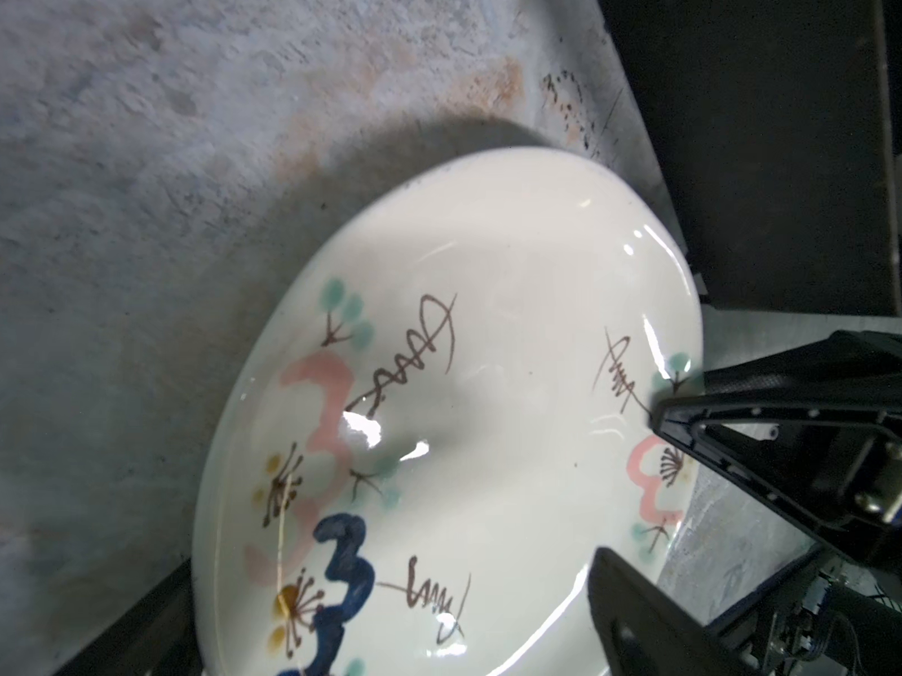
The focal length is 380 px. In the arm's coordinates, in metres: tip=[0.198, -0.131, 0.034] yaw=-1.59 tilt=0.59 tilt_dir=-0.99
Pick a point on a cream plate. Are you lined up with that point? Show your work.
Cream plate: at (437, 452)
Where the gripper would land: (369, 521)
Error right in the image: about 0.025 m
Error up in the image: about 0.014 m
Image right, in the arm's axes = (cos(yaw), sin(yaw)) = (cos(-1.59), sin(-1.59)) = (-0.019, -1.000)
Image up, in the arm's axes = (-sin(yaw), cos(yaw)) = (1.000, -0.019)
Move = error right * image right + error up * image up = 0.025 * (-0.019, -1.000) + 0.014 * (1.000, -0.019) = (0.014, -0.025) m
Target = tip + move = (0.198, -0.131) + (0.014, -0.025) = (0.212, -0.156) m
Length of the move = sqrt(0.014^2 + (-0.025)^2) = 0.029 m
Lined up (within 0.02 m)? 0.029 >= 0.02, so no
